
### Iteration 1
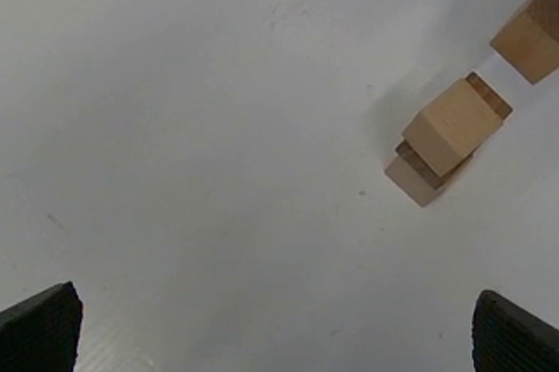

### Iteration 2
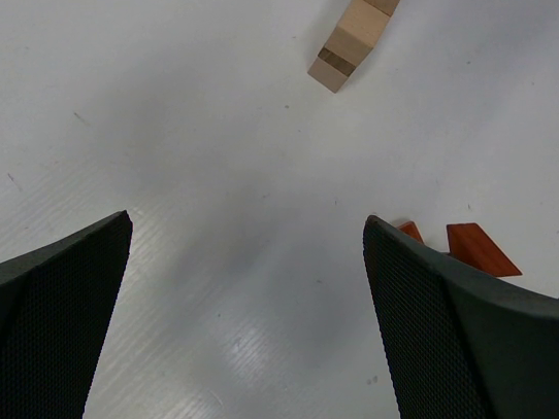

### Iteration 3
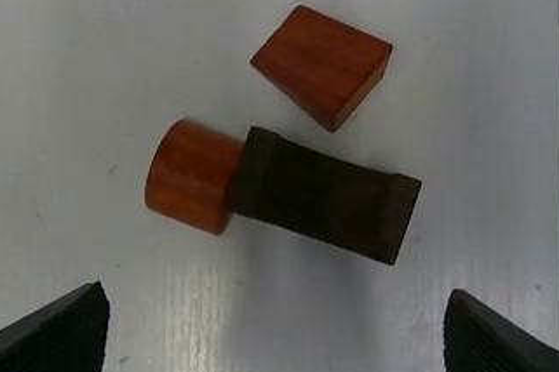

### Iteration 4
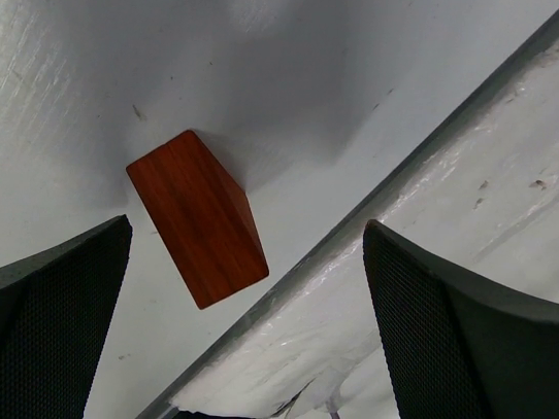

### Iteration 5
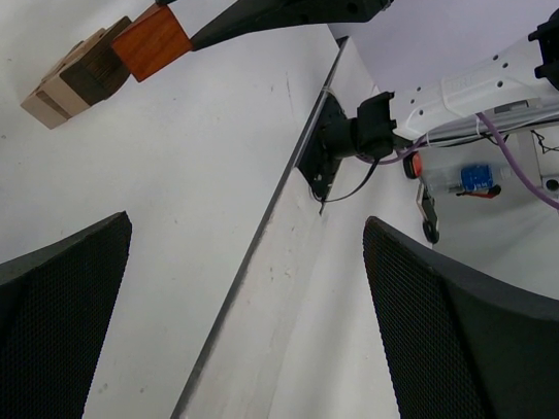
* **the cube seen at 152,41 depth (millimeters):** 242
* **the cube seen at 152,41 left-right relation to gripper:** left
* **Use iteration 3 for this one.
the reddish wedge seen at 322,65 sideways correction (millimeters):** right 13
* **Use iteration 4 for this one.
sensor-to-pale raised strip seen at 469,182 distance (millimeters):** 191
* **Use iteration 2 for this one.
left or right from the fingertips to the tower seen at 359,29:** right
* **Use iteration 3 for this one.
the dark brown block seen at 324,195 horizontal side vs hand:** right
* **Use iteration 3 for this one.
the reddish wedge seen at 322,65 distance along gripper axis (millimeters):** 104
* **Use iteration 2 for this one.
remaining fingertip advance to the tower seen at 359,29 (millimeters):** 170
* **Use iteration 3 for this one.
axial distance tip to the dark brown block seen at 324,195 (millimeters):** 74
